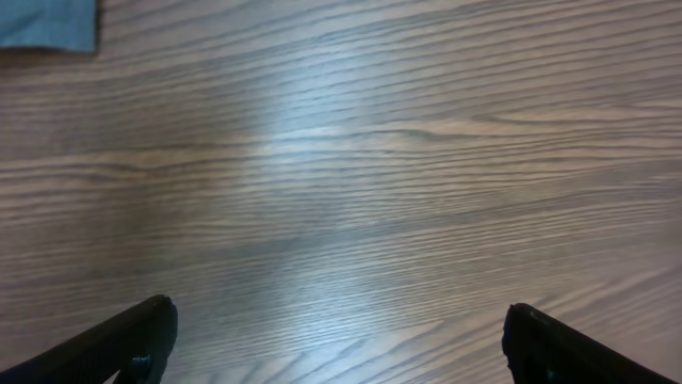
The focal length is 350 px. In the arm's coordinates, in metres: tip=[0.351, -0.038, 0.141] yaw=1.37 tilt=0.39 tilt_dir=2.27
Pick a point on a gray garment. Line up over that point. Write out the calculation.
Gray garment: at (41, 22)
Going straight down, the gripper lands at: (287, 209)
Offset right in the image: about -0.115 m
Offset up in the image: about 0.099 m
Image right, in the arm's axes = (cos(yaw), sin(yaw)) = (cos(1.37), sin(1.37)) = (0.199, 0.980)
Image up, in the arm's axes = (-sin(yaw), cos(yaw)) = (-0.980, 0.199)
Move = offset right * image right + offset up * image up = -0.115 * (0.199, 0.980) + 0.099 * (-0.980, 0.199) = (-0.120, -0.093) m
New position = tip + move = (0.351, -0.038) + (-0.120, -0.093) = (0.231, -0.131) m
Length of the move = sqrt((-0.120)^2 + (-0.093)^2) = 0.152 m
Lined up before the move (within 0.02 m)? 0.152 >= 0.02, so no
